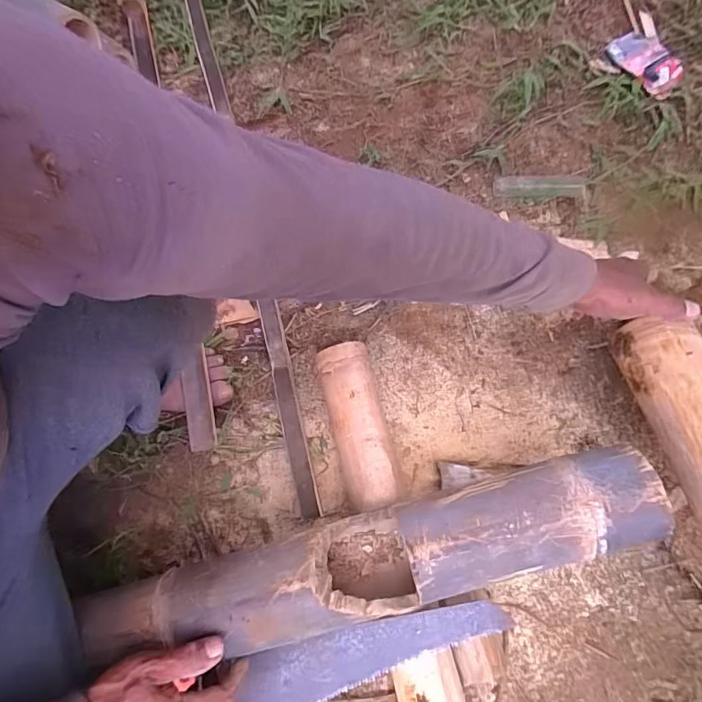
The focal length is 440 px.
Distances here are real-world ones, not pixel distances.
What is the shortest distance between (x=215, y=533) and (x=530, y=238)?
1.649 ft

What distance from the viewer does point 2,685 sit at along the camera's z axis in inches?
14.20

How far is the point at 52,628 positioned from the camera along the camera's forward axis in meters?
0.404

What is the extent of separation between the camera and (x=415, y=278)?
31.2 centimetres

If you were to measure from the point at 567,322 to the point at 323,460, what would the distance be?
0.403 m

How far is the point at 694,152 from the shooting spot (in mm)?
706

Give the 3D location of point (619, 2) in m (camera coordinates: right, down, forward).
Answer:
(0.492, -0.638, 0.808)

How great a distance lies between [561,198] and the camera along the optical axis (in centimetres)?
69.3

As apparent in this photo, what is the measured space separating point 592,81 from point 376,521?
0.784m

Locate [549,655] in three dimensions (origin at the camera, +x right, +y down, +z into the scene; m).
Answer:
(0.239, 0.366, 0.529)

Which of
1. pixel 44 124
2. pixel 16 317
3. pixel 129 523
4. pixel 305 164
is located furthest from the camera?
pixel 129 523

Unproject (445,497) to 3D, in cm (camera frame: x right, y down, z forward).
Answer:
(9.7, 15.0, 45.0)

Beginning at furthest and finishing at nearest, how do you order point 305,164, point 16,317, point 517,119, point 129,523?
point 517,119, point 129,523, point 305,164, point 16,317

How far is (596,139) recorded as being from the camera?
720 mm

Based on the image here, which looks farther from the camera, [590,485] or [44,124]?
[590,485]

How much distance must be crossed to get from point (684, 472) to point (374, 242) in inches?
16.86

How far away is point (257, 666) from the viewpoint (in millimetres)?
491

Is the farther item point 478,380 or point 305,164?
point 478,380

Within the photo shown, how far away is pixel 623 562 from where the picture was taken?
1.837 feet

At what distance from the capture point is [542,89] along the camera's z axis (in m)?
0.718

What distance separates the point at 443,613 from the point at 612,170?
0.689 metres

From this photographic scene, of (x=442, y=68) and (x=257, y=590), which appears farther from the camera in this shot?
(x=442, y=68)

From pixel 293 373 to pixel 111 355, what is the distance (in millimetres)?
370
